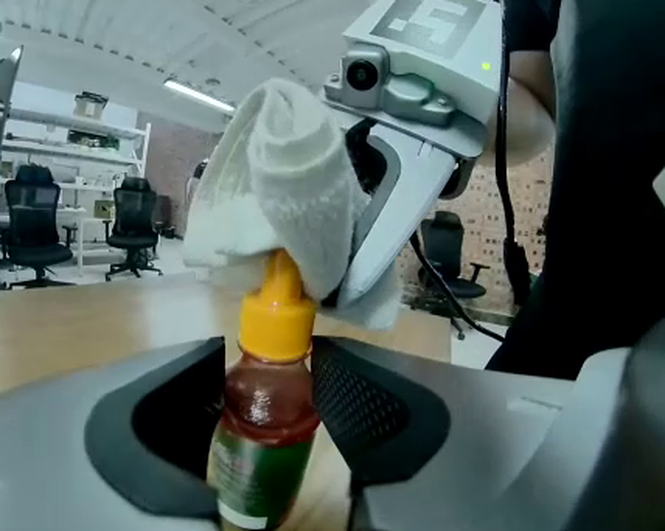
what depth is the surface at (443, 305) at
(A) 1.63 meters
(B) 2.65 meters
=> (B)
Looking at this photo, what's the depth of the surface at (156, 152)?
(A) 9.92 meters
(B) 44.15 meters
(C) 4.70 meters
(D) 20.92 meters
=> (C)
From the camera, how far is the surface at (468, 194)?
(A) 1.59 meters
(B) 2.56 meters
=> (B)
